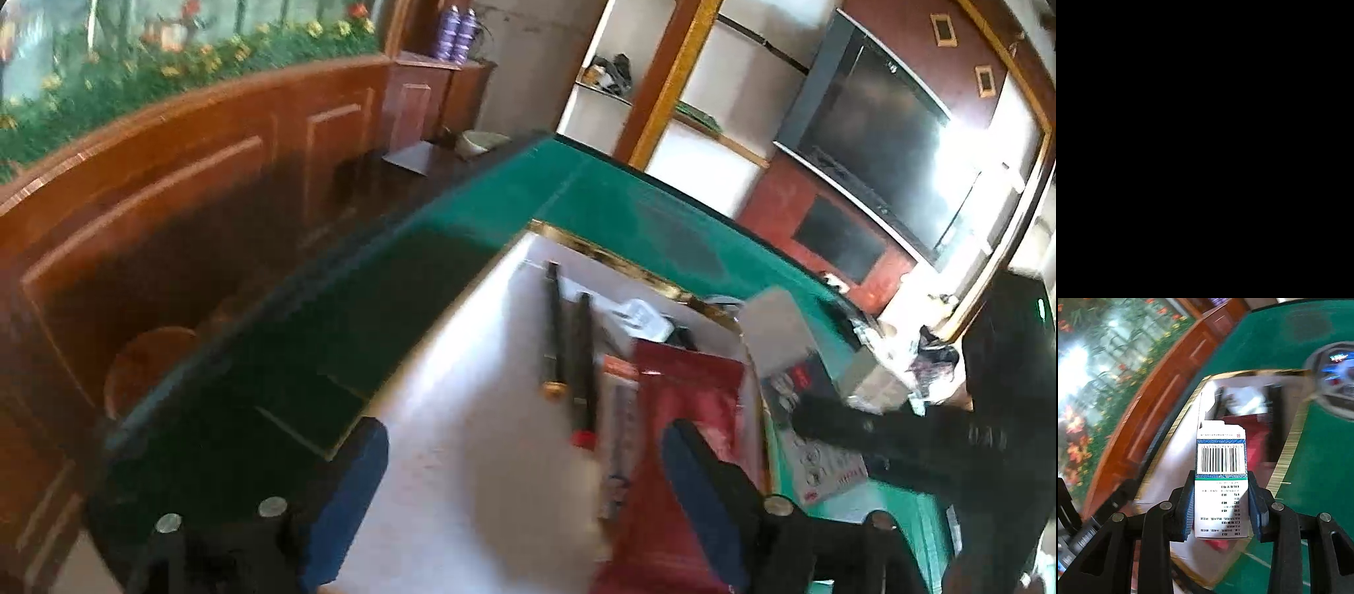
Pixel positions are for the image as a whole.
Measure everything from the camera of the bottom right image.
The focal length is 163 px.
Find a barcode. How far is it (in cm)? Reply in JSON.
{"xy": [1221, 462], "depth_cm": 10.8}
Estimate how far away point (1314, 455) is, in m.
0.173
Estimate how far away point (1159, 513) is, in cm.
6.9
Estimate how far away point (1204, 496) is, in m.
0.098
